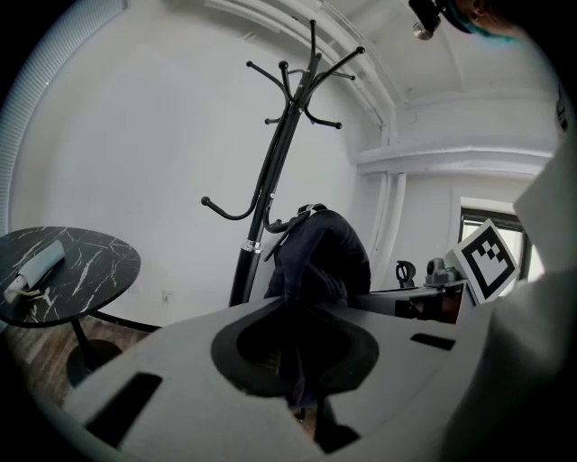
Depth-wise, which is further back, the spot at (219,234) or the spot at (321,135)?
The spot at (321,135).
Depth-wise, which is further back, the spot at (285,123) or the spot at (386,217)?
The spot at (386,217).
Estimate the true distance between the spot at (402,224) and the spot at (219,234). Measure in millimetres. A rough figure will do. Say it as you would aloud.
One thousand six hundred eighty-eight millimetres.
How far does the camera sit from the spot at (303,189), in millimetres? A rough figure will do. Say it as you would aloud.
One thousand one hundred twenty-four millimetres.
